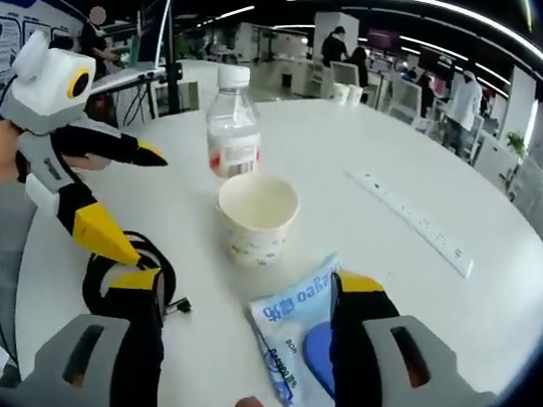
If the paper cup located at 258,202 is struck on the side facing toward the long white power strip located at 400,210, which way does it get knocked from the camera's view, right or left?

left

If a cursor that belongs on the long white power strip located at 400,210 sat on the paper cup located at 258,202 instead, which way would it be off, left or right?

left

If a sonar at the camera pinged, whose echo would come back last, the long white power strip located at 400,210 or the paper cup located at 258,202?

the long white power strip

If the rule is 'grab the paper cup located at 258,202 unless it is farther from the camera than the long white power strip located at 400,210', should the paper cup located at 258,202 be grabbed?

yes

